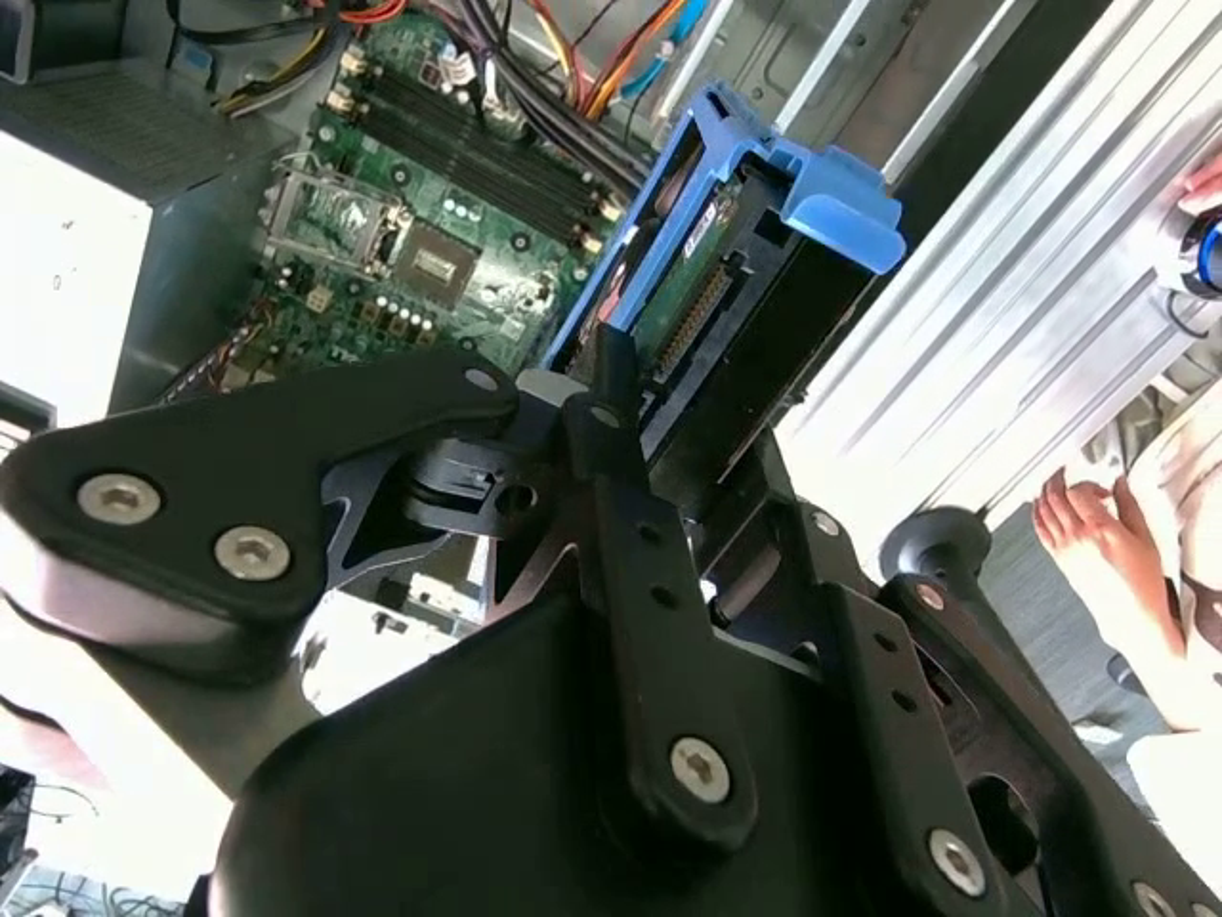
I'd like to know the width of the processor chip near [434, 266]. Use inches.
1.6 inches
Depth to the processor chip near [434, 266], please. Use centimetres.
44.5 centimetres
